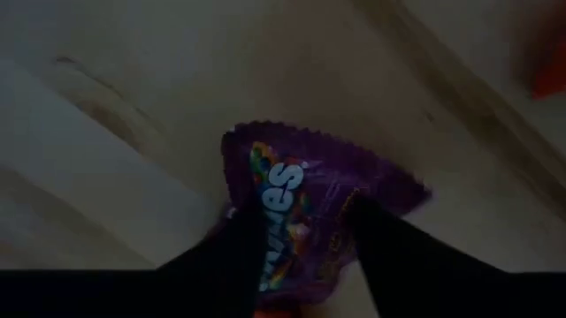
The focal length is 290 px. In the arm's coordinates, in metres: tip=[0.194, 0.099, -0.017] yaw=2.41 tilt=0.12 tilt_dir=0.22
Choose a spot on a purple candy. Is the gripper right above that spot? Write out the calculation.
Purple candy: at (305, 199)
Where the gripper would land: (312, 209)
Gap right in the image ≈ -0.004 m
Gap up in the image ≈ 0.012 m
Image right, in the arm's axes = (cos(yaw), sin(yaw)) = (cos(2.41), sin(2.41)) = (-0.744, 0.668)
Image up, in the arm's axes = (-sin(yaw), cos(yaw)) = (-0.668, -0.744)
Move = gap right * image right + gap up * image up = -0.004 * (-0.744, 0.668) + 0.012 * (-0.668, -0.744) = (-0.005, -0.012) m
New position = tip + move = (0.194, 0.099) + (-0.005, -0.012) = (0.189, 0.087) m
Distance to move = sqrt((-0.005)^2 + (-0.012)^2) = 0.013 m
Lined up (within 0.02 m)? 0.013 < 0.02, so yes
